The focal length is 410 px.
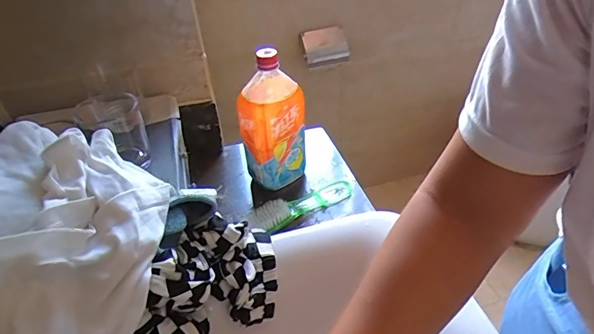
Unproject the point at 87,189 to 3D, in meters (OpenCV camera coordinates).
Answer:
(-0.163, 0.018, 0.322)

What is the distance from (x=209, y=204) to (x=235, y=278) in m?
0.08

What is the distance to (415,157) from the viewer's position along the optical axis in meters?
1.64

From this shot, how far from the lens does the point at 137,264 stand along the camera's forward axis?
31.2 cm

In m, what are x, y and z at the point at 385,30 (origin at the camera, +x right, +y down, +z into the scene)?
(0.275, -0.424, 1.283)

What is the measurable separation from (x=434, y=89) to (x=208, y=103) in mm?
1089

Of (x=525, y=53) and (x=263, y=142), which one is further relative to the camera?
(x=263, y=142)

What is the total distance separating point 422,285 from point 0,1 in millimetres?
659

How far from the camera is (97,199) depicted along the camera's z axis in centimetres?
31.6

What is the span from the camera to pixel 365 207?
2.144ft

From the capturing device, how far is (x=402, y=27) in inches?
52.37

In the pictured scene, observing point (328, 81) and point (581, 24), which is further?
point (328, 81)

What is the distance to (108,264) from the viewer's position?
29.5cm

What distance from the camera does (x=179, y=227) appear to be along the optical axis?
383 mm

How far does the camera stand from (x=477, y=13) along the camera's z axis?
1.33 meters

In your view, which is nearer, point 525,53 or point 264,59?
point 525,53

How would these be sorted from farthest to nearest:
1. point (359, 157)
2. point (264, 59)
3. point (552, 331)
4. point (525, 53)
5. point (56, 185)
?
1. point (359, 157)
2. point (264, 59)
3. point (552, 331)
4. point (56, 185)
5. point (525, 53)

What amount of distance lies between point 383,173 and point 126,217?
1.37 meters

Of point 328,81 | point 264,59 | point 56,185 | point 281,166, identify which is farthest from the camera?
point 328,81

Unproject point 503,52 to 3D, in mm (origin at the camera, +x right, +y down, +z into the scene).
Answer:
(134, -75, 269)

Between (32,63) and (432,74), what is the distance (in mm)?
1269

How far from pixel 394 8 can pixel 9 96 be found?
1031 mm

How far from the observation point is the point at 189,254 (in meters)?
0.39
